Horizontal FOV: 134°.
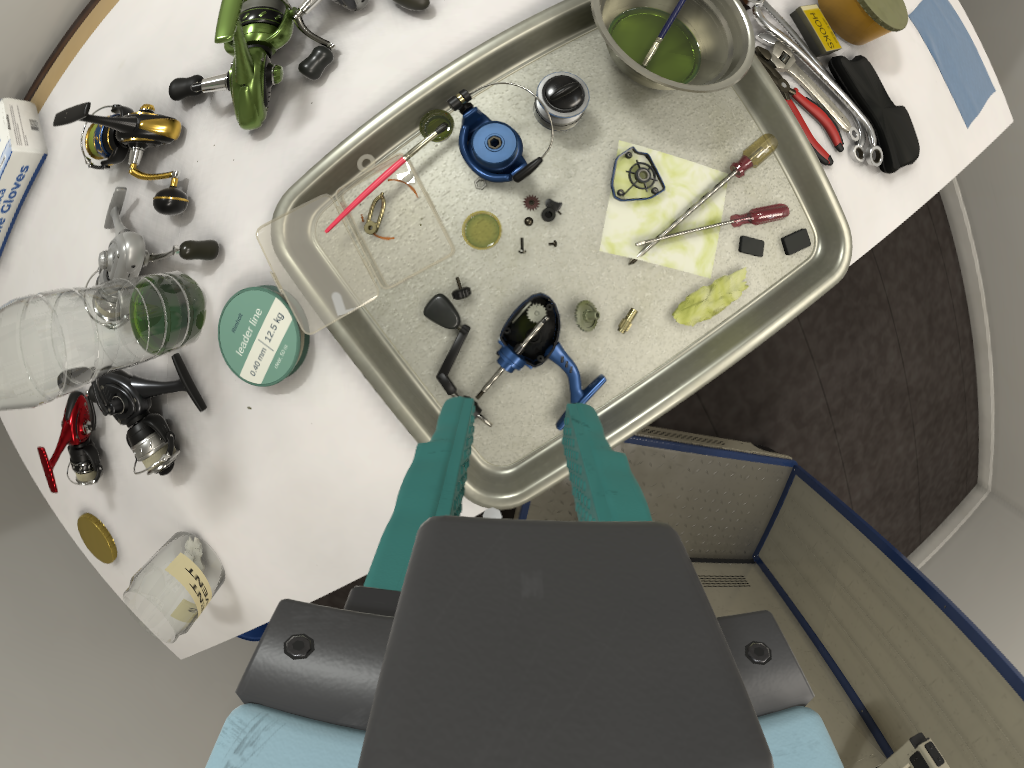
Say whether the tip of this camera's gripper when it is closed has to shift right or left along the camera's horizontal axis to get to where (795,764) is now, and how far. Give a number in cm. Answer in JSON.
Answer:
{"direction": "right", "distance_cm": 3.2}

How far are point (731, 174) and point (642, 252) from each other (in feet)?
0.351

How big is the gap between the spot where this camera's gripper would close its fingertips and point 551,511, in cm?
96.4

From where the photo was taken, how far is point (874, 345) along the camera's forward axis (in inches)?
44.31

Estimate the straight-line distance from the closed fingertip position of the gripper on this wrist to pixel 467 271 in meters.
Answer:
0.200

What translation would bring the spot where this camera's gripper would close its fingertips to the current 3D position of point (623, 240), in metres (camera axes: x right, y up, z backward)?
(0.086, 0.128, -0.161)

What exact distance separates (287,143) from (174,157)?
0.447ft

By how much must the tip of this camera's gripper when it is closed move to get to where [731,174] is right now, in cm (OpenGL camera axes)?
(17.9, 18.8, -13.6)

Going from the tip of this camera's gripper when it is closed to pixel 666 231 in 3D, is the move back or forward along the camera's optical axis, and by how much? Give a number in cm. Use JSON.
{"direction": "forward", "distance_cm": 15.4}

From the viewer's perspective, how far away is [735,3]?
0.213 meters

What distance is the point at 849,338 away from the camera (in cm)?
111.9

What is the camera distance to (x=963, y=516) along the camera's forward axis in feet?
4.249

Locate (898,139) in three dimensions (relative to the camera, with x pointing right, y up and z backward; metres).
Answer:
(0.401, 0.253, -0.277)

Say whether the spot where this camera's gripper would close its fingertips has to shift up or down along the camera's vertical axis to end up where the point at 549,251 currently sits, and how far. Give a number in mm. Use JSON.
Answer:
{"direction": "up", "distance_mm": 118}

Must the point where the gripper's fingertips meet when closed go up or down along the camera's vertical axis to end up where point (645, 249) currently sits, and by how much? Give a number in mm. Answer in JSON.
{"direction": "up", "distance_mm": 121}

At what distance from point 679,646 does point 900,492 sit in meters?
2.114

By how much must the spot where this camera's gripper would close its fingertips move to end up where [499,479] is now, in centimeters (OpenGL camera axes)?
(-1.4, -7.0, -21.1)

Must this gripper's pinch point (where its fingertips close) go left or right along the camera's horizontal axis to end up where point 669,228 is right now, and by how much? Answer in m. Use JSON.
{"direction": "right", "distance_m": 0.123}

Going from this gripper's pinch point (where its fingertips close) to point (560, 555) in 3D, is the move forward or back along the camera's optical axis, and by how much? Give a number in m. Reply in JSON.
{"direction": "back", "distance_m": 0.125}

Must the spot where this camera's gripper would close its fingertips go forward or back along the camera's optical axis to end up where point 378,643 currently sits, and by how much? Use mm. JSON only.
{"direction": "back", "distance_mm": 116}
